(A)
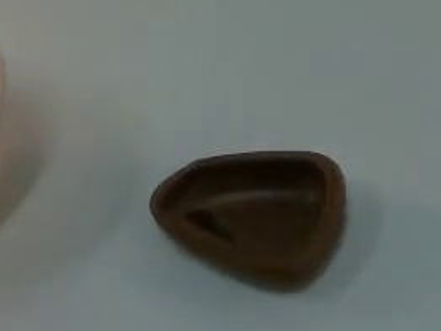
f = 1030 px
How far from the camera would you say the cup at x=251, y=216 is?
49.7cm
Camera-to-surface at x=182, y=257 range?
49.9cm
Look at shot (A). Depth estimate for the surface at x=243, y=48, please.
59.8cm
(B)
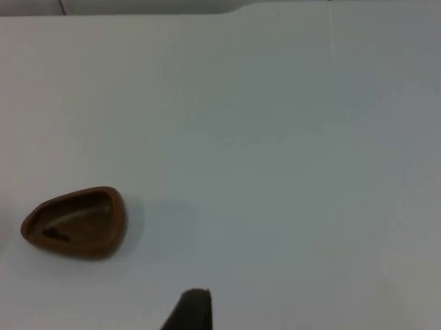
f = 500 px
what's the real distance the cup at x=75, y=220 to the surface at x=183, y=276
12.1cm
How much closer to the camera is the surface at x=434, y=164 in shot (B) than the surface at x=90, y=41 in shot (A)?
12.2cm
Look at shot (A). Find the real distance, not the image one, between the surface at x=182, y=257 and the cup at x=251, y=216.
3.9cm
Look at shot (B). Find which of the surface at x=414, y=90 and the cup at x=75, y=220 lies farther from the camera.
the surface at x=414, y=90
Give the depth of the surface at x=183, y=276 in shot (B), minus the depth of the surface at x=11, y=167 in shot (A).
-12.5cm
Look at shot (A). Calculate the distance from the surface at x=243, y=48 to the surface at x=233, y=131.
6.7cm
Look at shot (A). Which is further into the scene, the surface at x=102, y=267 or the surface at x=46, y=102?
the surface at x=46, y=102
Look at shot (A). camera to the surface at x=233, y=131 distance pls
55.3cm
